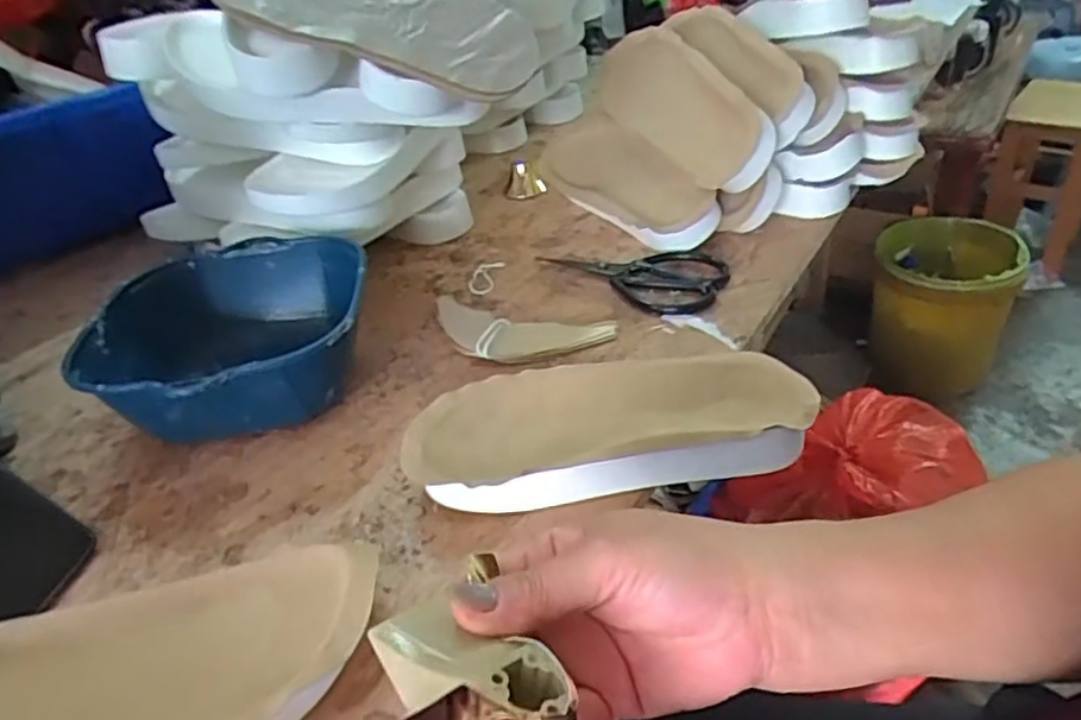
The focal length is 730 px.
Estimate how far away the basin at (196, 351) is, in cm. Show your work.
Edges: (62, 369), (357, 319)
True size ≈ 21.7 cm
Size in the image = √((357 − 62)² + (369 − 319)²) = 299 px
Distance from the camera = focal length × true size ÷ size in the image = 730 × 21.7 ÷ 299 = 53.0 cm
